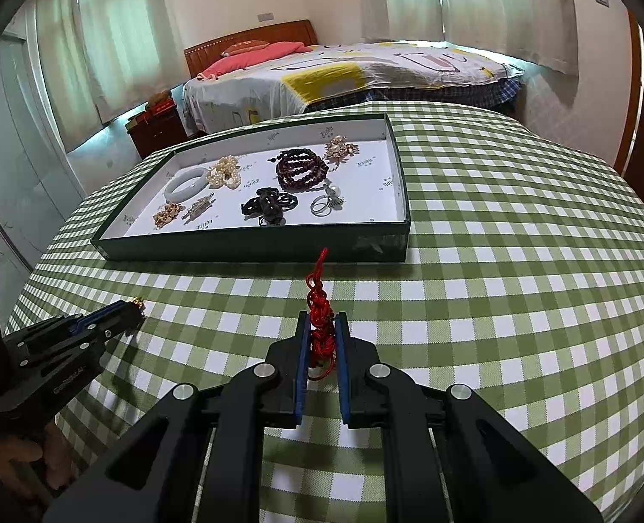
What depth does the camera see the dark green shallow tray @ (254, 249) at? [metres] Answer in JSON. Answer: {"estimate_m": 0.183}
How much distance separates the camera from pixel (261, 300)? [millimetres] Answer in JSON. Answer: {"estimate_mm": 172}
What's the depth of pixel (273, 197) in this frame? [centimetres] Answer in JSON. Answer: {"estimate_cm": 22.2}
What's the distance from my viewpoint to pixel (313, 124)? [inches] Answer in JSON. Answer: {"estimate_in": 12.0}
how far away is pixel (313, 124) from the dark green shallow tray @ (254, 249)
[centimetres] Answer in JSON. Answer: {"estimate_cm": 21.0}
